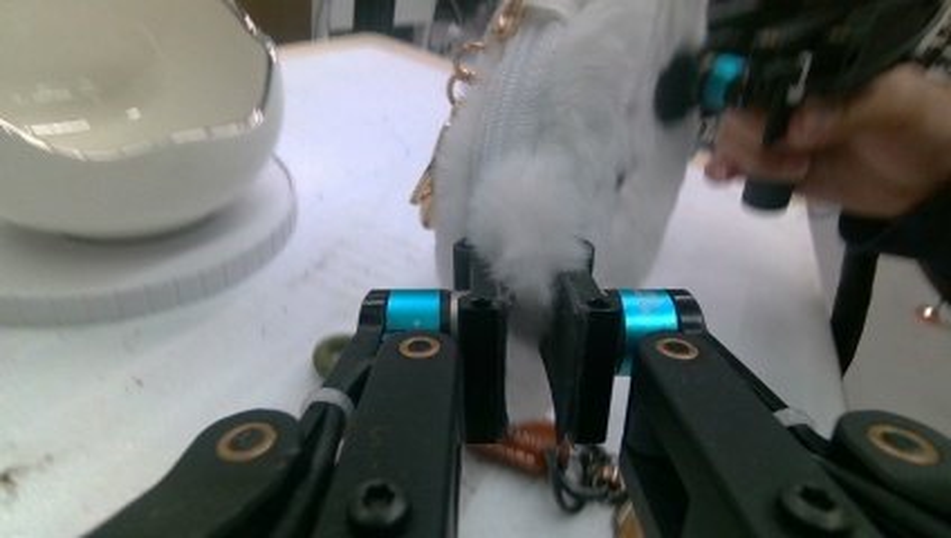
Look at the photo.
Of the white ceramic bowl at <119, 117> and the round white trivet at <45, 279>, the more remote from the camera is the white ceramic bowl.
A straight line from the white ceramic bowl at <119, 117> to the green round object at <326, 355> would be 17.7 cm long.
